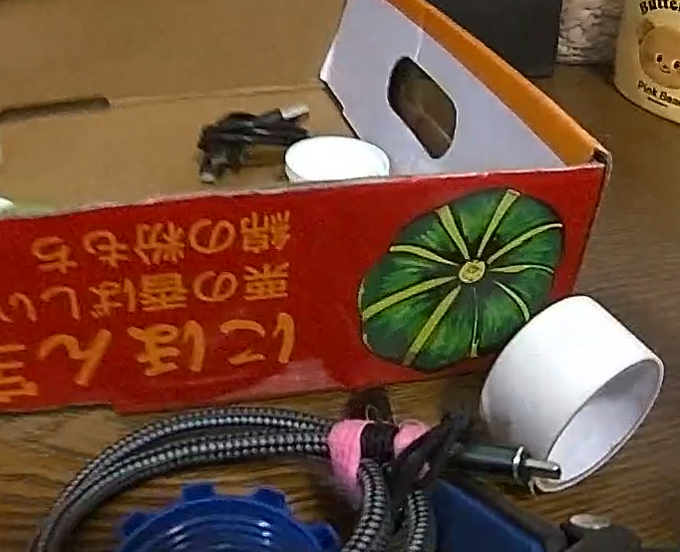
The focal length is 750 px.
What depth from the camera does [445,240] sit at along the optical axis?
0.184 metres

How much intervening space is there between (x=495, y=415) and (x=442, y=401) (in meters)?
0.033

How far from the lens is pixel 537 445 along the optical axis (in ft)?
0.550

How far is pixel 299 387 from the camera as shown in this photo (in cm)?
20.5

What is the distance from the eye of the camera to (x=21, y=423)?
0.619 ft

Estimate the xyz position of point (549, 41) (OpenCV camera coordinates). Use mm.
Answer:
(133, -142, 431)

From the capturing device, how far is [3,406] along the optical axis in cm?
18.1

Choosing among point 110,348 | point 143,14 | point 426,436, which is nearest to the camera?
point 426,436

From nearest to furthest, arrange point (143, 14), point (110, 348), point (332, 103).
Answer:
point (110, 348), point (143, 14), point (332, 103)

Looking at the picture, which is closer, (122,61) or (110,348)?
(110,348)

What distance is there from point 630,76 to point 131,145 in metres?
0.294

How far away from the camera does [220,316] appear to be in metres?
0.181

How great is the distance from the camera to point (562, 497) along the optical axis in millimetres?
186

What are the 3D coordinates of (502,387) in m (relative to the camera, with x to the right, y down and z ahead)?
(0.040, 0.026, 0.176)

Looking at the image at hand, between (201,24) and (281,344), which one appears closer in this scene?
(281,344)

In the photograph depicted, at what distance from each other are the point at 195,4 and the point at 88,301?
22.9 centimetres

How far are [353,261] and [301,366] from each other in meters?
0.036

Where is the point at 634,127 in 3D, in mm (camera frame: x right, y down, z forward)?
(169, -83, 393)

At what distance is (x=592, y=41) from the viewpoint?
45.7cm

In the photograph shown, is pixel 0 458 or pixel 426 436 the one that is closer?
pixel 426 436

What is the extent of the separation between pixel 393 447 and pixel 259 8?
27.4 centimetres

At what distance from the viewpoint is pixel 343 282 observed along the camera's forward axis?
18.4cm

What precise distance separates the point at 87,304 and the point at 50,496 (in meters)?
0.051
